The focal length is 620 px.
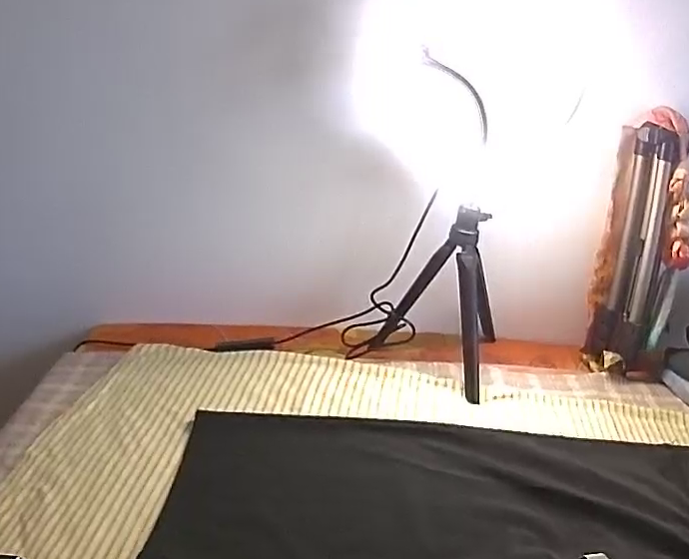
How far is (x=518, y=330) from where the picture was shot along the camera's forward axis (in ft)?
2.332

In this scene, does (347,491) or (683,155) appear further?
(683,155)

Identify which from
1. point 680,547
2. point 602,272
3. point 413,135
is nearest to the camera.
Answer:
point 680,547

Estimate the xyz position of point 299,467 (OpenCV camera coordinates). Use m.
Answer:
(-0.035, 0.145, 0.459)

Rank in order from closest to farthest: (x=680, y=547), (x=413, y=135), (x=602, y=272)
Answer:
1. (x=680, y=547)
2. (x=413, y=135)
3. (x=602, y=272)

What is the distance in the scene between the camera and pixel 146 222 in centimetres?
66.9

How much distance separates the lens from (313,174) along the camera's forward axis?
64.5 centimetres

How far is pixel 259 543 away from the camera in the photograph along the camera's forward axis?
379 millimetres

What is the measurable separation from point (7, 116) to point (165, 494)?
48.3 cm

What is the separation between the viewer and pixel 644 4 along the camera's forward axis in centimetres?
56.7

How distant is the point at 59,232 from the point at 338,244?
329 mm

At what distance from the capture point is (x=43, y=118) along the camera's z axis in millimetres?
624

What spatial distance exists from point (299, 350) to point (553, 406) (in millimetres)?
272

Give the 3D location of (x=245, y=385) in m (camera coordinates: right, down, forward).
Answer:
(-0.095, 0.101, 0.578)

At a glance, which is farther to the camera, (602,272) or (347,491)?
(602,272)

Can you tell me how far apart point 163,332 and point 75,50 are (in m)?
0.344

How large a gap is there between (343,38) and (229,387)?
1.205 ft

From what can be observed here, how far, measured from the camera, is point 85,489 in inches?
16.62

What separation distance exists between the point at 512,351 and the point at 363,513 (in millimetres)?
331

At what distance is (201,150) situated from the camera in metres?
0.639

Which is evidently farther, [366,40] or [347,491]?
[366,40]

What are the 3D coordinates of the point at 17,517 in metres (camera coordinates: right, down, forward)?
(-0.244, 0.170, 0.383)

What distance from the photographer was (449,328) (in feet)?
2.335
